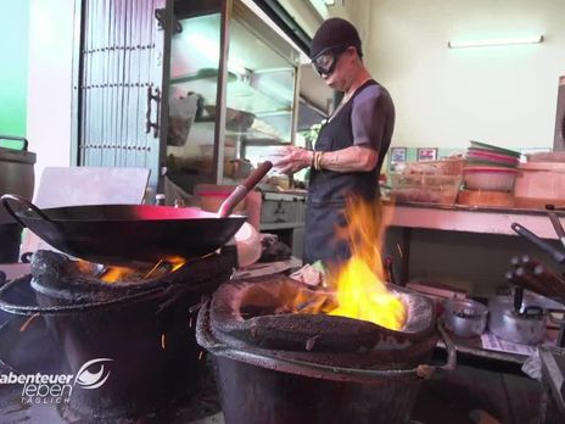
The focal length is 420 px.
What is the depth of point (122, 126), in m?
2.065
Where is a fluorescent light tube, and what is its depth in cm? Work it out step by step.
Pixel: (496, 42)
Opposite edges: (447, 45), (543, 38)
Size in pixels = √((543 − 447)² + (45 − 38)²) = 96 px
True size ≈ 103.9 cm
Distance from the camera = focal length × true size / size in pixels = 420 × 103.9 / 96 = 454.6 cm
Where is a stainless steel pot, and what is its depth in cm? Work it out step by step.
Pixel: (516, 322)
Opposite edges: (490, 311), (543, 333)
Size in pixels = √((543 − 490)² + (333 − 311)²) = 57 px
True size ≈ 27.5 cm
Distance from the camera = focal length × true size / size in pixels = 420 × 27.5 / 57 = 202.6 cm
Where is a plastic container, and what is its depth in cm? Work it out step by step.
Pixel: (425, 188)
Opposite edges: (390, 184), (459, 189)
Size in pixels = √((459 − 390)² + (189 − 184)²) = 69 px
True size ≈ 35.1 cm
Distance from the camera = focal length × true size / size in pixels = 420 × 35.1 / 69 = 213.7 cm
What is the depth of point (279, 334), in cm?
86.7
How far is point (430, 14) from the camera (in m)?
4.615
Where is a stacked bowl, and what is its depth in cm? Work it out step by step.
Pixel: (490, 167)
Opposite edges: (465, 166), (516, 168)
Size in pixels = √((516 − 465)² + (168 − 166)²) = 51 px
True size ≈ 24.9 cm
Distance from the camera = focal length × true size / size in pixels = 420 × 24.9 / 51 = 205.1 cm
